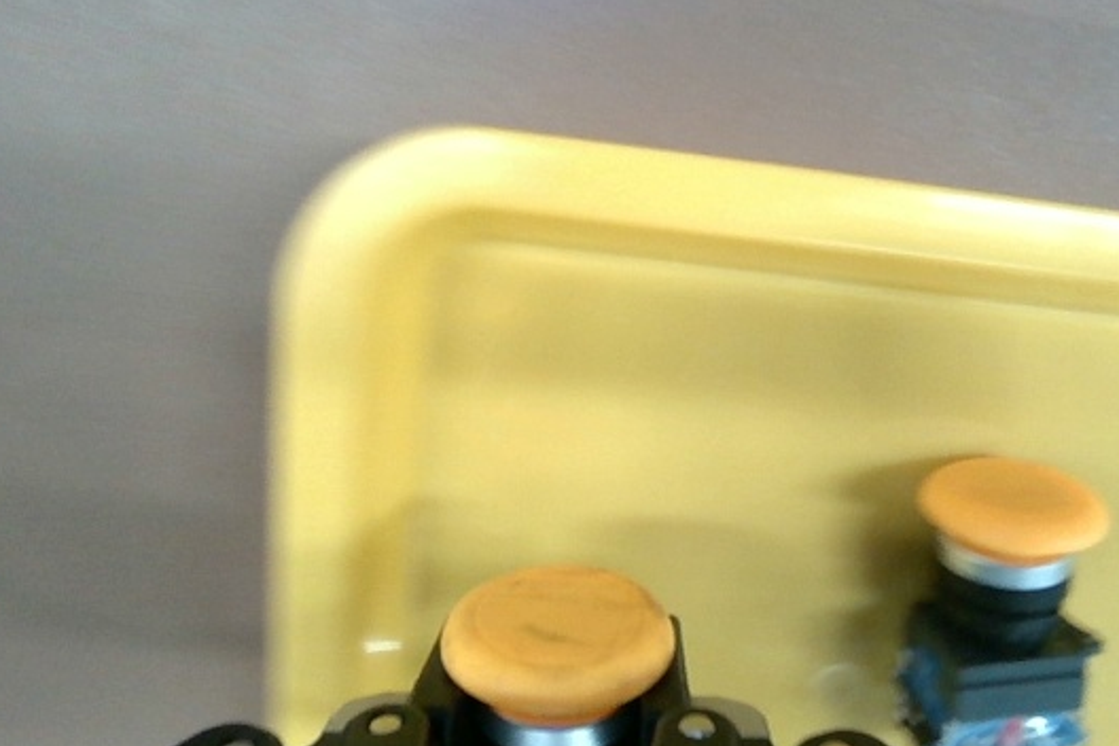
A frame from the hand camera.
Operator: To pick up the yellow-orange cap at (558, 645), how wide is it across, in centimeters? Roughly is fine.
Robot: 4 cm.
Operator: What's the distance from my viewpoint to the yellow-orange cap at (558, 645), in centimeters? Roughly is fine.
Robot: 14 cm.
